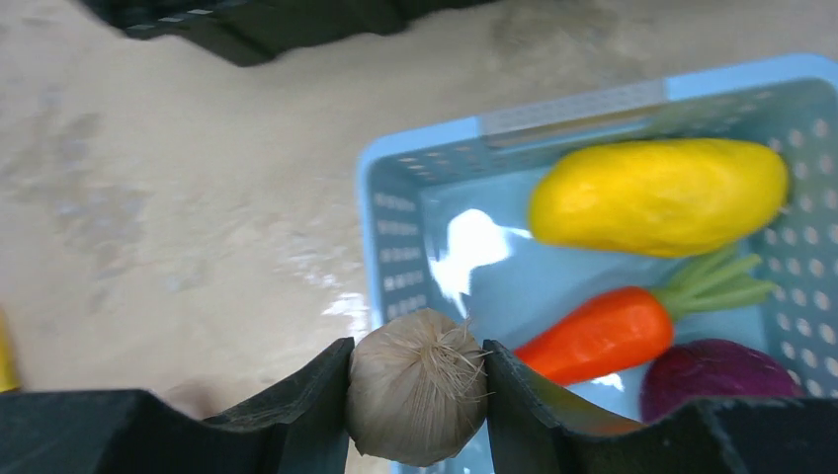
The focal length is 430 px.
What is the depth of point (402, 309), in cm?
23.8
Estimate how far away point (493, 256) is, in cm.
28.0
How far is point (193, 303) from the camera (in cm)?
34.2
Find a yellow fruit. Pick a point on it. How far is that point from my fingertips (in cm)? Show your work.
Where the fingertips would meet: at (419, 348), depth ~ 14.6 cm
Yellow fruit: at (667, 197), depth ~ 20.0 cm
Forward = object depth - fingertip depth = 20.0 - 14.6 = 5.4 cm
Right of the fingertips ~ 11.5 cm
Down from the fingertips ~ -5.7 cm
Straight-line distance = sqrt(forward**2 + right**2 + down**2) = sqrt(5.4**2 + 11.5**2 + (-5.7)**2) = 13.9 cm
